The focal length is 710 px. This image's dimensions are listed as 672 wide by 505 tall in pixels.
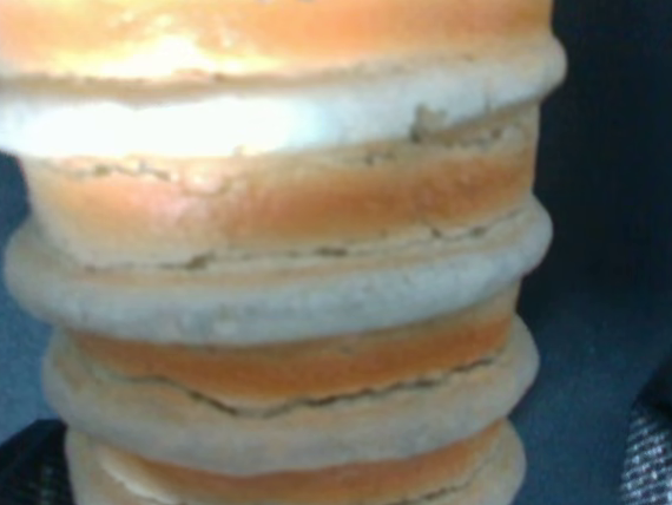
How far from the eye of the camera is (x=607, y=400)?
0.409ft

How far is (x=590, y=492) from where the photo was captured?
0.13m

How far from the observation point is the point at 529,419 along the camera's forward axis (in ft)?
0.42

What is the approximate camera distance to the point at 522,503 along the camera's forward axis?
5.34 inches

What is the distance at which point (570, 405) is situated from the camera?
0.13 m

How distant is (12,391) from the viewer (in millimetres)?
131

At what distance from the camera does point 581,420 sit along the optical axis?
0.416 feet
